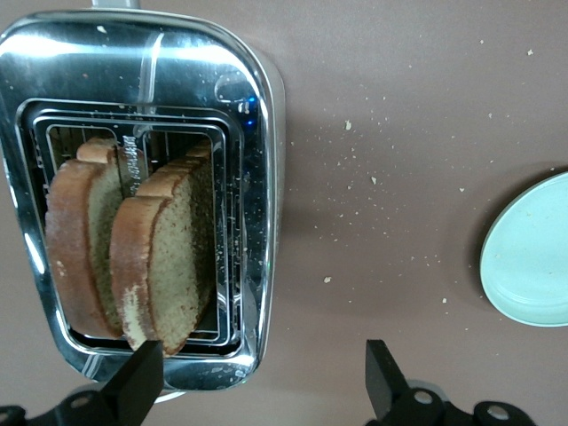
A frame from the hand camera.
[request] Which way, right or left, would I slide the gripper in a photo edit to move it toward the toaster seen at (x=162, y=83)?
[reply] left
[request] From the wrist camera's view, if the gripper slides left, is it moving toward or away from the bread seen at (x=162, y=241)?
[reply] toward
